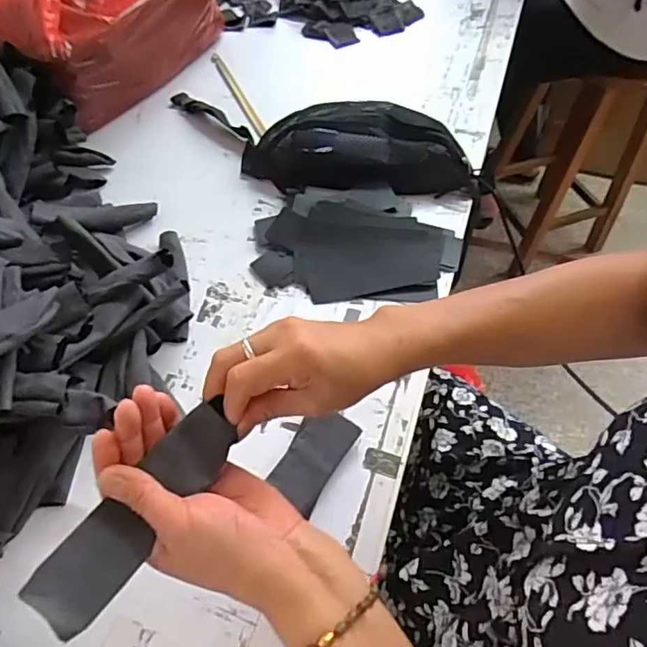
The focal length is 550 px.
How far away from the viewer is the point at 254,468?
521 millimetres

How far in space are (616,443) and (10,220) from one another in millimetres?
611

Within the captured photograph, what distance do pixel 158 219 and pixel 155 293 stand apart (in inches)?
5.65

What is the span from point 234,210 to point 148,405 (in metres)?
0.430

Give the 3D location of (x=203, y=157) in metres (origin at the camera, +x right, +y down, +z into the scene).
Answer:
(-0.177, -0.246, 0.779)

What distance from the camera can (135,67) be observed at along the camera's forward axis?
2.826 ft

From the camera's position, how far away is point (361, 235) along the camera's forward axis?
2.160ft

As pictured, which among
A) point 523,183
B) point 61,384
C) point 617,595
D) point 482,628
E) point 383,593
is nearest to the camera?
point 617,595

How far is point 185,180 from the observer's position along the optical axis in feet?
2.427

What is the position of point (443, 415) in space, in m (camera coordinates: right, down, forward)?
(0.138, 0.105, 0.663)

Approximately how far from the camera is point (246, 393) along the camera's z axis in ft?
1.127

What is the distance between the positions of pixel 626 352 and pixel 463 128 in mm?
494

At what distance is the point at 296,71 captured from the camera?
0.998m

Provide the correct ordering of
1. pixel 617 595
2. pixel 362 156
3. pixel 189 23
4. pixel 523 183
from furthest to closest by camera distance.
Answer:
pixel 523 183 → pixel 189 23 → pixel 362 156 → pixel 617 595

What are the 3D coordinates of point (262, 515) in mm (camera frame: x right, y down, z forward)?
(-38, 115, 337)

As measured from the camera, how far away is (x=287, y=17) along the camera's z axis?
0.988 m

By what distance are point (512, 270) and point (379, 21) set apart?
3.005 feet

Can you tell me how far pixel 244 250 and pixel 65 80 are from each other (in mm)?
354

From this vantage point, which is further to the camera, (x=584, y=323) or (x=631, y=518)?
(x=584, y=323)

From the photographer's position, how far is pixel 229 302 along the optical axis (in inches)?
24.89

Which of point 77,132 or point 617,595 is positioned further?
point 77,132

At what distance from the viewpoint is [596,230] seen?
5.471 ft

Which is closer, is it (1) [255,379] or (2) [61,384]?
(1) [255,379]
